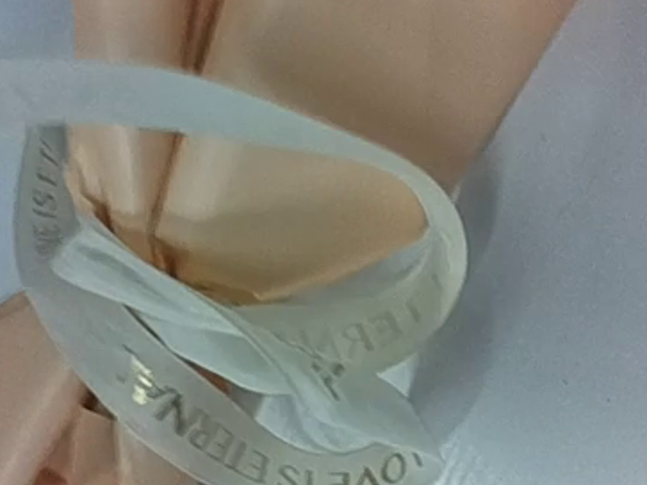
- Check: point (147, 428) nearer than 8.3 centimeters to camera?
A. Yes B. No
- B
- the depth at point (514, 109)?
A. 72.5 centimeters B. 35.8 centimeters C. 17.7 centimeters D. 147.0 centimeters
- C
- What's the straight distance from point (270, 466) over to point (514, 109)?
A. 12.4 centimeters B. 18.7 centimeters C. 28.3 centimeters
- A
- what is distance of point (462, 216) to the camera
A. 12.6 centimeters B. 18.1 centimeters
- B
